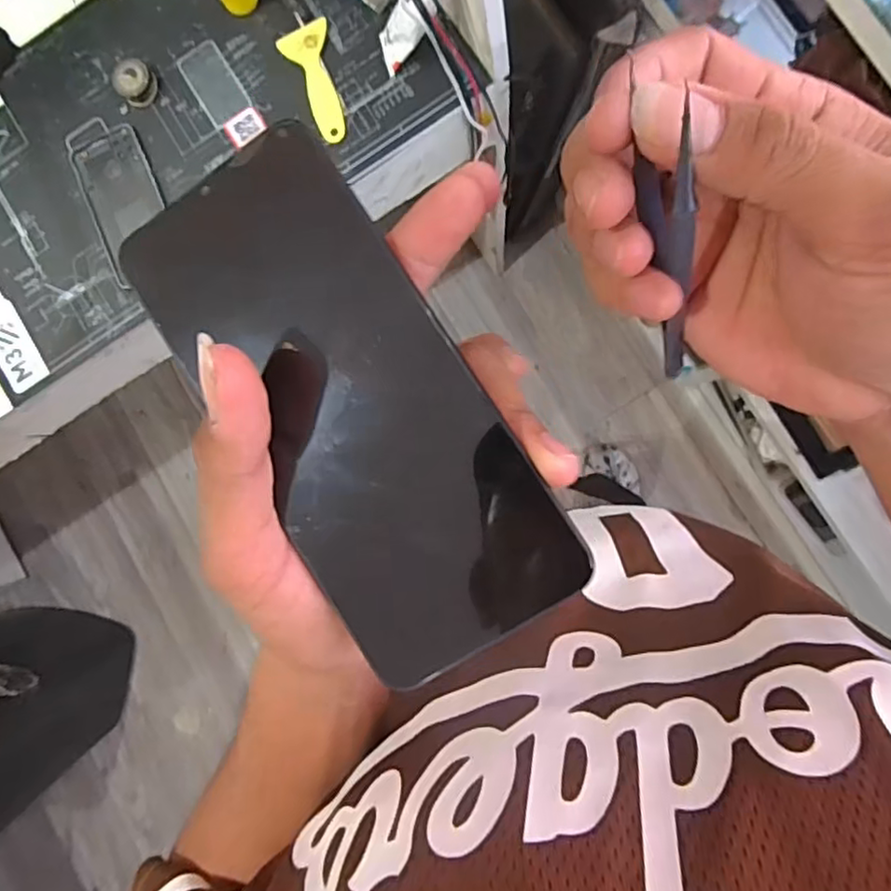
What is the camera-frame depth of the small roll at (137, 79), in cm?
64.2
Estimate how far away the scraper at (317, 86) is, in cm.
63.2
